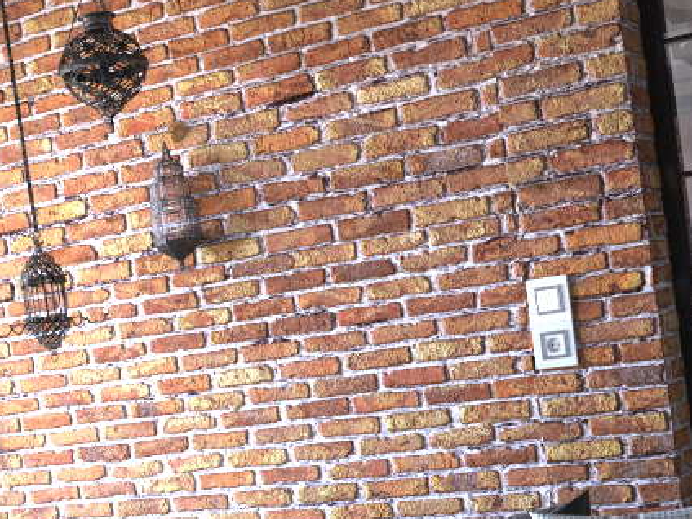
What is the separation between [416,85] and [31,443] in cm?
189

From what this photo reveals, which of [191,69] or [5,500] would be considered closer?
[191,69]

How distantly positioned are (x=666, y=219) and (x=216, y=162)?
142cm

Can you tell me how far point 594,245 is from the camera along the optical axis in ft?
13.3

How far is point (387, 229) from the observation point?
4.36m

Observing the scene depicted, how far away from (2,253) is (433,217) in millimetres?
1656

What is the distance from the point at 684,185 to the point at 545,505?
991 millimetres

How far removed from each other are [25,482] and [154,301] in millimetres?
866

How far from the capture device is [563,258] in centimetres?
411

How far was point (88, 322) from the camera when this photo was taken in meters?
4.90

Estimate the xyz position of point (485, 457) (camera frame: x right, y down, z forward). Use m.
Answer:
(0.41, 0.58, 4.23)

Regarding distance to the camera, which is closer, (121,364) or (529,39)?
(529,39)

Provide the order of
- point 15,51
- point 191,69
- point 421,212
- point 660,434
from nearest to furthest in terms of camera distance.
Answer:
point 660,434 → point 421,212 → point 191,69 → point 15,51

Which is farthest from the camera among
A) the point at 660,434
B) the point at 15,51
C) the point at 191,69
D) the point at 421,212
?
the point at 15,51

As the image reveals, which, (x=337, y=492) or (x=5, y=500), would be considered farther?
(x=5, y=500)

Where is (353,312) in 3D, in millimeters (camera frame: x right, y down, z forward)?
(22, 163, 4423)

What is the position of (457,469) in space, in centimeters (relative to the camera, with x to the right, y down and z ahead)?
(33, 62, 427)

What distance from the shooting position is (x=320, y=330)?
4482mm

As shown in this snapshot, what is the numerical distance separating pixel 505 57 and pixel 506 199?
398 millimetres

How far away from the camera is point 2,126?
5057 millimetres

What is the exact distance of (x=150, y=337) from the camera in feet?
15.7

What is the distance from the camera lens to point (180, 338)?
4728 millimetres

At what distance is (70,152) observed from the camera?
4921 millimetres
